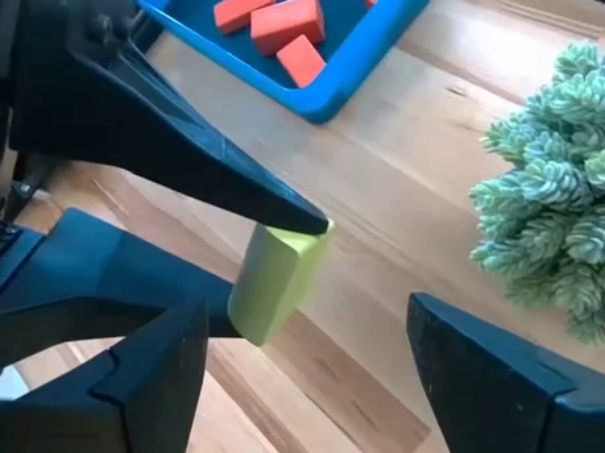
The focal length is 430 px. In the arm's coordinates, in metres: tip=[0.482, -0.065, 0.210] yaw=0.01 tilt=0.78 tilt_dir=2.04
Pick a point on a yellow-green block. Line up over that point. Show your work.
Yellow-green block: at (285, 252)
Spot straight below the gripper: (412, 353)
Error right in the image ≈ -0.004 m
Error up in the image ≈ 0.013 m
Image right, in the arm's axes = (cos(yaw), sin(yaw)) = (cos(0.01), sin(0.01)) = (1.000, 0.010)
Image up, in the arm's axes = (-sin(yaw), cos(yaw)) = (-0.010, 1.000)
Move = error right * image right + error up * image up = -0.004 * (1.000, 0.010) + 0.013 * (-0.010, 1.000) = (-0.004, 0.013) m
Target = tip + move = (0.482, -0.065) + (-0.004, 0.013) = (0.478, -0.052) m
Distance to move = sqrt((-0.004)^2 + 0.013^2) = 0.014 m
Lined up already (within 0.02 m)? 0.014 < 0.02, so yes
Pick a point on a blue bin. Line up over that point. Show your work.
Blue bin: at (364, 32)
Spot straight below the gripper: (412, 353)
Error right in the image ≈ -0.005 m
Error up in the image ≈ 0.227 m
Image right, in the arm's axes = (cos(yaw), sin(yaw)) = (cos(0.01), sin(0.01)) = (1.000, 0.010)
Image up, in the arm's axes = (-sin(yaw), cos(yaw)) = (-0.010, 1.000)
Move = error right * image right + error up * image up = -0.005 * (1.000, 0.010) + 0.227 * (-0.010, 1.000) = (-0.007, 0.227) m
Target = tip + move = (0.482, -0.065) + (-0.007, 0.227) = (0.475, 0.162) m
Distance to move = sqrt((-0.007)^2 + 0.227^2) = 0.227 m
Lined up already (within 0.02 m)? 0.227 >= 0.02, so no
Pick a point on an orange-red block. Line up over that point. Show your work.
Orange-red block: at (299, 58)
Spot straight below the gripper: (412, 353)
Error right in the image ≈ -0.064 m
Error up in the image ≈ 0.240 m
Image right, in the arm's axes = (cos(yaw), sin(yaw)) = (cos(0.01), sin(0.01)) = (1.000, 0.010)
Image up, in the arm's axes = (-sin(yaw), cos(yaw)) = (-0.010, 1.000)
Move = error right * image right + error up * image up = -0.064 * (1.000, 0.010) + 0.240 * (-0.010, 1.000) = (-0.066, 0.239) m
Target = tip + move = (0.482, -0.065) + (-0.066, 0.239) = (0.416, 0.174) m
Distance to move = sqrt((-0.066)^2 + 0.239^2) = 0.248 m
Lined up already (within 0.02 m)? 0.248 >= 0.02, so no
